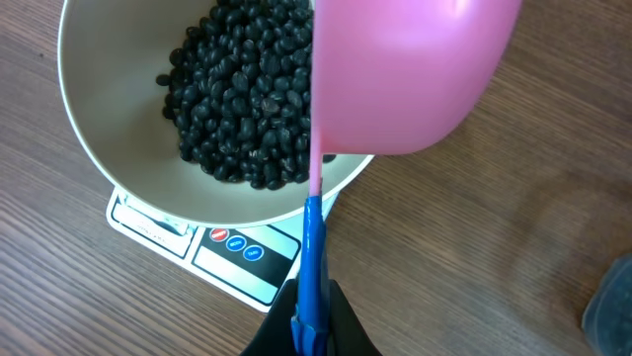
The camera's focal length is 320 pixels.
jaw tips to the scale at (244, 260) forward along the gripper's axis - 11.1 cm
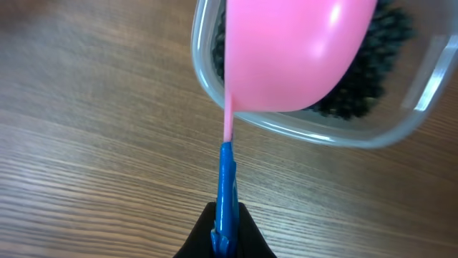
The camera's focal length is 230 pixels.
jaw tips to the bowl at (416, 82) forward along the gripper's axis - 8.4 cm
